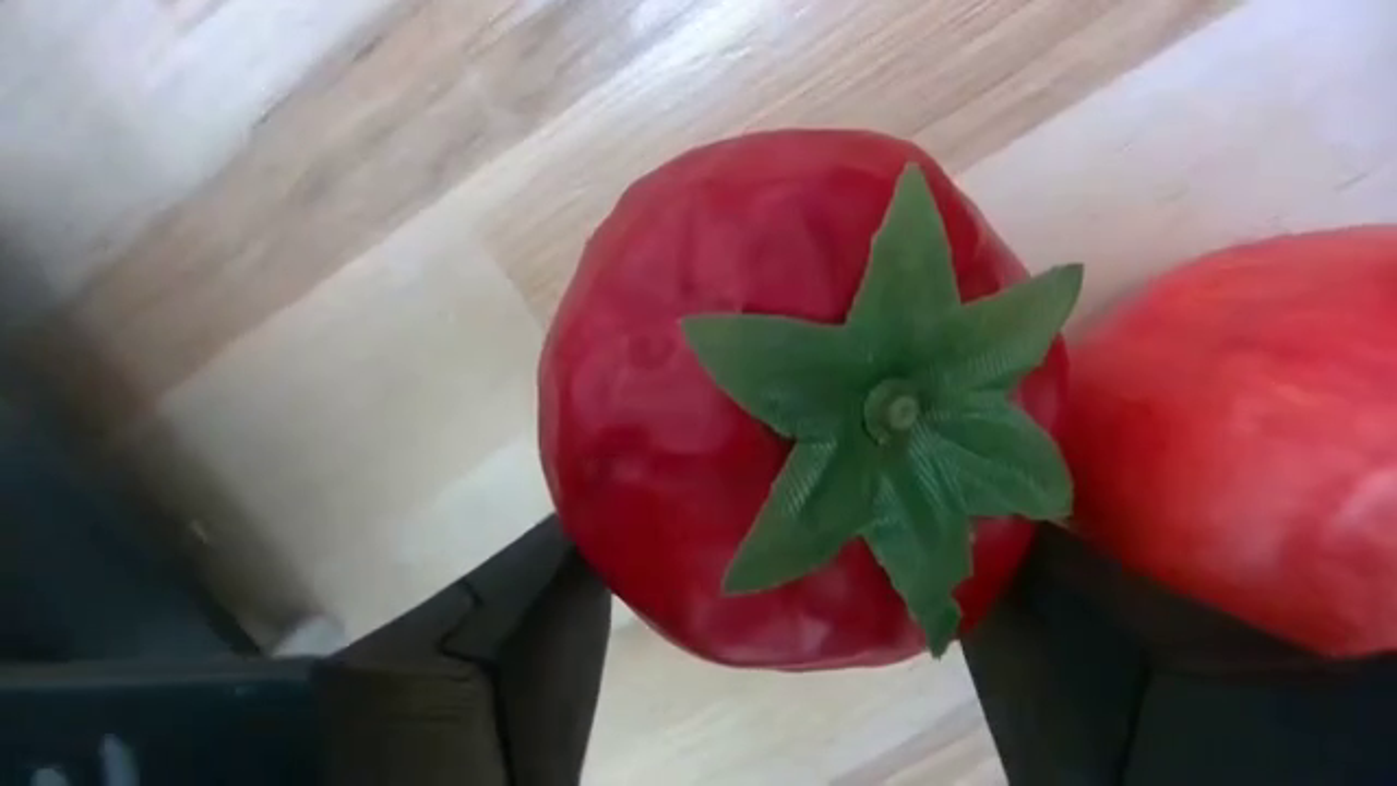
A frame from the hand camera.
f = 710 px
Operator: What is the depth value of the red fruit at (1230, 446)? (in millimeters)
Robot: 75 mm
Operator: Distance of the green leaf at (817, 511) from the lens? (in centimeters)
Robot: 6.7 cm
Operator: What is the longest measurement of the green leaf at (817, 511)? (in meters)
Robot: 0.016 m
